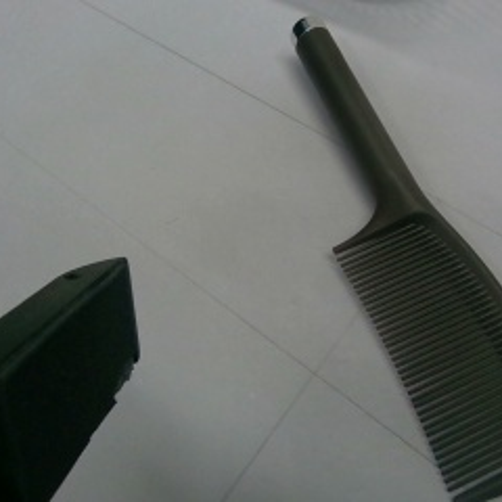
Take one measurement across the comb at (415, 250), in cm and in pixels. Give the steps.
Actual span ≈ 4.7 cm
Edges: (350, 282), (454, 232)
Apparent span = sqrt((454 - 350)^2 + (282 - 232)^2) = 115 px
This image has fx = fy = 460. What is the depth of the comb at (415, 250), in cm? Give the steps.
Distance = focal length * actual span / apparent span = 460 * 4.7 / 115 = 18.8 cm
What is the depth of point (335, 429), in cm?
17.2
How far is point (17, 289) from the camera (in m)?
0.203
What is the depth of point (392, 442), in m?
0.168
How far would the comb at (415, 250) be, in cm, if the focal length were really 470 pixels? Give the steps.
Distance = focal length * actual span / apparent span = 470 * 4.7 / 115 = 19.2 cm
